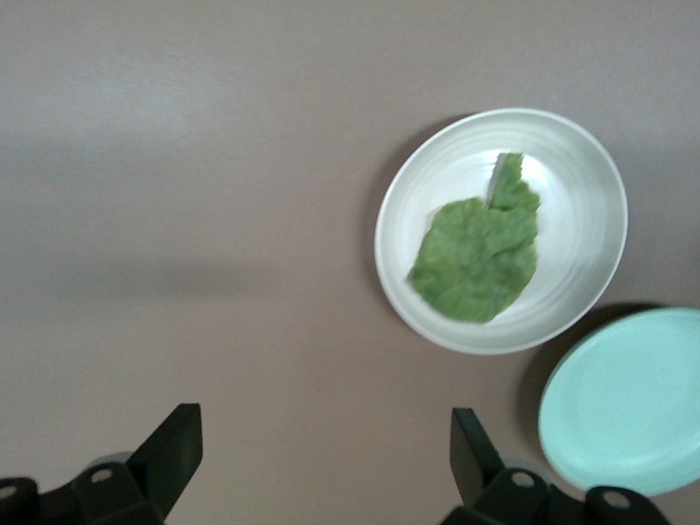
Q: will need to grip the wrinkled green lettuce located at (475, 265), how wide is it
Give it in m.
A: about 0.117 m
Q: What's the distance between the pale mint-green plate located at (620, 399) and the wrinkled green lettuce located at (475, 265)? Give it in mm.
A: about 204 mm
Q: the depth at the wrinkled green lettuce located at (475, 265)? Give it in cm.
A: about 34.7 cm
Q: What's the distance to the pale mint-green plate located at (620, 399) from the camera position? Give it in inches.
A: about 15.6 in
